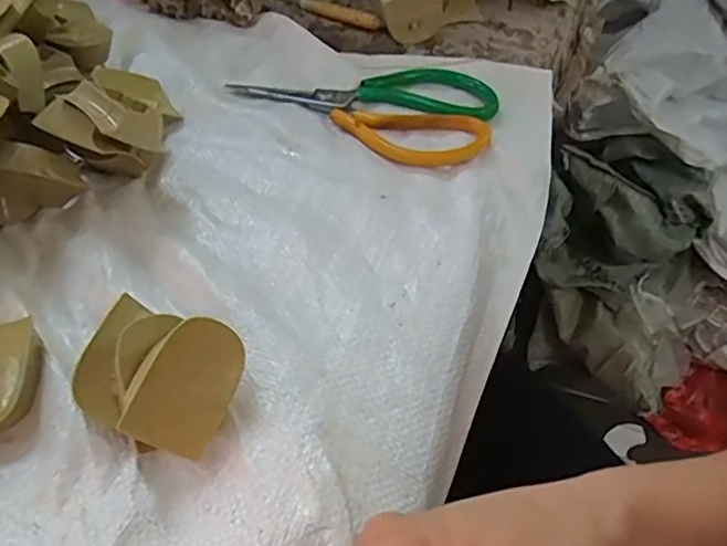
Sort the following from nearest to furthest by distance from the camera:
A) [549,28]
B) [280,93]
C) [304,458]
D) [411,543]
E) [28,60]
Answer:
[411,543] → [304,458] → [28,60] → [280,93] → [549,28]

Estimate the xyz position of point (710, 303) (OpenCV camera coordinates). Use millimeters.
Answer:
(554, 48, 1013)

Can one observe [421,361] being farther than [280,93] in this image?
No

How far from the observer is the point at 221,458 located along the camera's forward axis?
28.6cm

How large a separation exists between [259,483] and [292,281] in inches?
4.61

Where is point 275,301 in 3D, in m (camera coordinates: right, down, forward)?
(-0.047, 0.015, 0.340)

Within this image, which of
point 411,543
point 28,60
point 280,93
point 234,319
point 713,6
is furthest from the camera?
point 713,6

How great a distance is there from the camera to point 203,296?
33.6cm

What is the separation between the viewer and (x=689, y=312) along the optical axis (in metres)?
0.996

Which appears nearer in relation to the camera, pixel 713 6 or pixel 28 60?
pixel 28 60

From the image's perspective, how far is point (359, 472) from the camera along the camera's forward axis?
28.6 centimetres

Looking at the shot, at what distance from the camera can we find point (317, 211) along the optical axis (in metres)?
0.392

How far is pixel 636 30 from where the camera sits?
2.862 feet

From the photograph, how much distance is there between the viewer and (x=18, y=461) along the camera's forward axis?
0.283 meters

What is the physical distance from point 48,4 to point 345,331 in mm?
294

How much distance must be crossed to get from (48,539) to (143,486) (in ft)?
0.132

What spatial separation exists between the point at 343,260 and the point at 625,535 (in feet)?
0.681

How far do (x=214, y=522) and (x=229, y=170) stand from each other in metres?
0.227

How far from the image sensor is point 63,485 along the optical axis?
276mm

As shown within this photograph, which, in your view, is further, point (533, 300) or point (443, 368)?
point (533, 300)

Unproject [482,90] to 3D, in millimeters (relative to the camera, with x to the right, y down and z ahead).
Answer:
(87, -135, 468)

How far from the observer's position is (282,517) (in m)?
0.261
